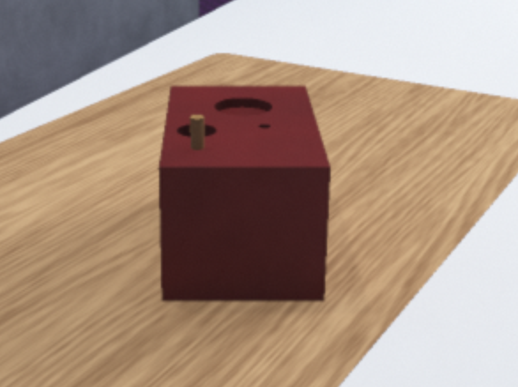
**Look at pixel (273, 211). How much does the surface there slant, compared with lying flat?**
90 degrees

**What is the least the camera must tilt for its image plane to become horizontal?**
67 degrees

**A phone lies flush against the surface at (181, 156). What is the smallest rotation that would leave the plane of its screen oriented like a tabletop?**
1 degree

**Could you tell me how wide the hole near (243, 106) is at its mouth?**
2.5 centimeters

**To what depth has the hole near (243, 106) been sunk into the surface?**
0.4 centimeters

